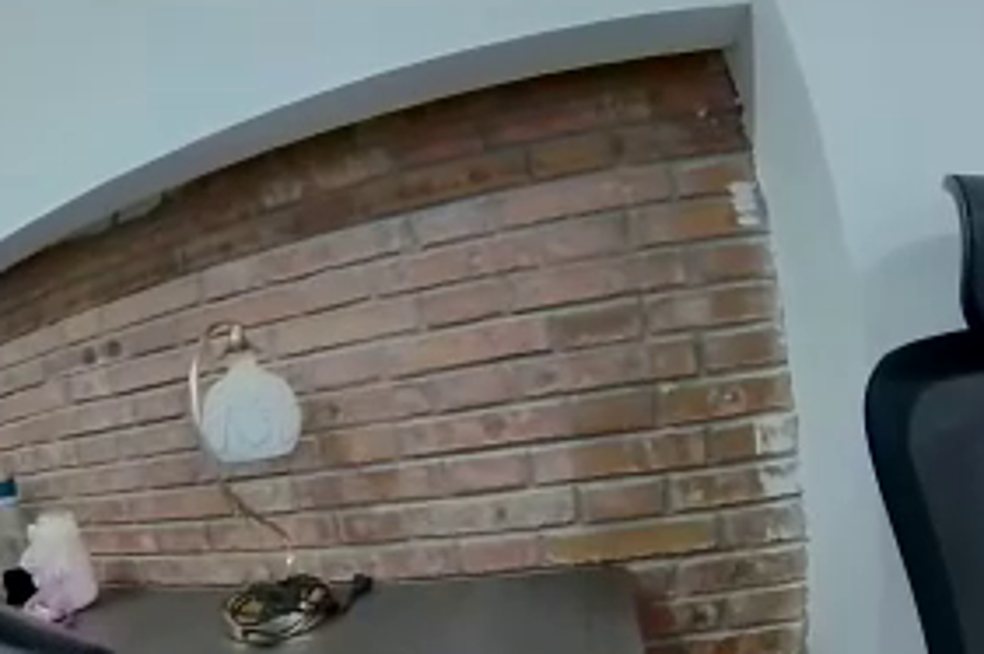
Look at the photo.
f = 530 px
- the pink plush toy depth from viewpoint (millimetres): 717
